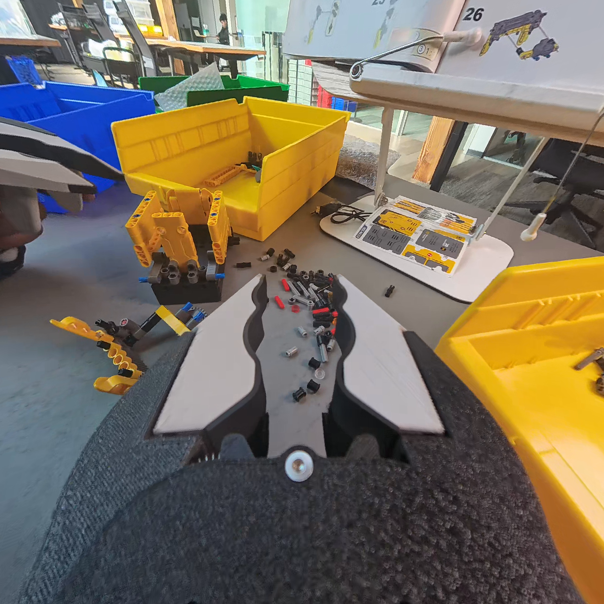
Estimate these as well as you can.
For point (x=370, y=238) versus point (x=228, y=109), the deeper object is point (x=228, y=109).
The camera sees point (x=367, y=148) at a depth of 48.3 cm.
In this image, the depth of point (x=31, y=299) is roughly 24.0 cm.
The distance between the camera and point (x=254, y=379) comes out to 7.5 cm.
As the crow flies, point (x=370, y=238) to point (x=254, y=379) is 30.0 cm.
The nearer to the camera, of point (x=194, y=446) and point (x=96, y=24), is point (x=194, y=446).
